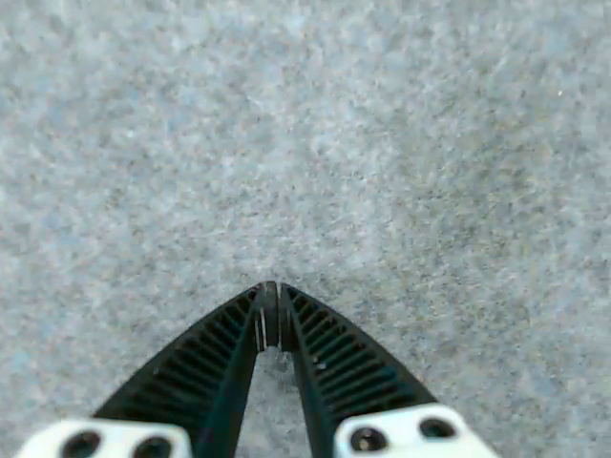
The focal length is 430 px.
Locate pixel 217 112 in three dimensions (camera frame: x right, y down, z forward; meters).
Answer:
(-0.020, -0.029, 0.115)

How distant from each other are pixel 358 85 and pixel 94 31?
0.224 ft

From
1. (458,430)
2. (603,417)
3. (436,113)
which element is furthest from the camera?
(603,417)

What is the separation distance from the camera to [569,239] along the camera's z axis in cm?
13.7

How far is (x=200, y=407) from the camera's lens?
8.2 centimetres

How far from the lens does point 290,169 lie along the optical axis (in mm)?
122

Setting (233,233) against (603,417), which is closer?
(233,233)

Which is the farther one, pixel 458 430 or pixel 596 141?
pixel 596 141

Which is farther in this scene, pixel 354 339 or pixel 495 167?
pixel 495 167

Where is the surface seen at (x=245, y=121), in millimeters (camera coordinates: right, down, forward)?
(-13, -27, 117)

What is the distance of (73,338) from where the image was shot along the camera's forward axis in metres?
0.126

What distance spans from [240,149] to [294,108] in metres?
0.018

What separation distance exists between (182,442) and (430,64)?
108 millimetres

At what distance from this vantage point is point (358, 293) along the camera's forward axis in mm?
134

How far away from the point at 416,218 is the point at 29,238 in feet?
0.357

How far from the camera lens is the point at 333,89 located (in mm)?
118

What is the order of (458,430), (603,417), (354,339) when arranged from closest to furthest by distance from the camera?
(458,430) < (354,339) < (603,417)

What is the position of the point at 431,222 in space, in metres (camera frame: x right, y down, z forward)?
(0.041, 0.000, 0.131)

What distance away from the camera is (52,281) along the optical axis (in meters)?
0.121

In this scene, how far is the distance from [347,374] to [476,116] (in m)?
0.082

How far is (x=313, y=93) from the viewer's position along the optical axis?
0.118 m

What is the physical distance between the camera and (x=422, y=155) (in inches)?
4.94

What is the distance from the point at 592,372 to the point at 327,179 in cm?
12.0
